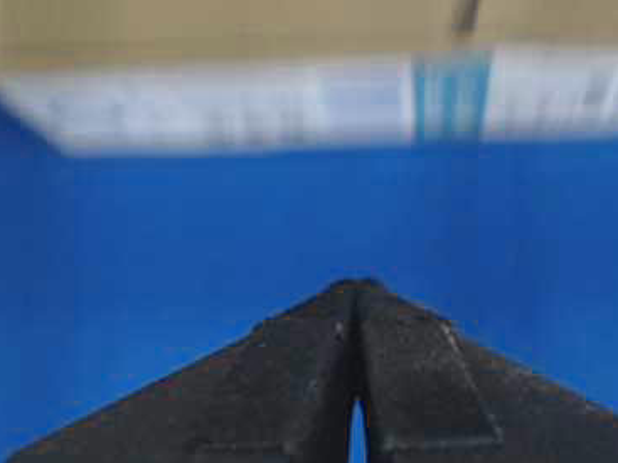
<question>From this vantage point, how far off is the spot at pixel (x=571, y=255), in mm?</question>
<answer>330mm</answer>
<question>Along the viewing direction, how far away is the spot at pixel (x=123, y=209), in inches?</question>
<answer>13.7in</answer>
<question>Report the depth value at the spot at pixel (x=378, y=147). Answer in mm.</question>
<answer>343mm</answer>
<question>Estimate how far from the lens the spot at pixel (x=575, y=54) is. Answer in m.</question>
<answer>0.282m</answer>
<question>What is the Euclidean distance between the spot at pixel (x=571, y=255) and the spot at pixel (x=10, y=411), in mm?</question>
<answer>181mm</answer>
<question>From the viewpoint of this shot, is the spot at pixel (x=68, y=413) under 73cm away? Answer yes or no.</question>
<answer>Yes</answer>
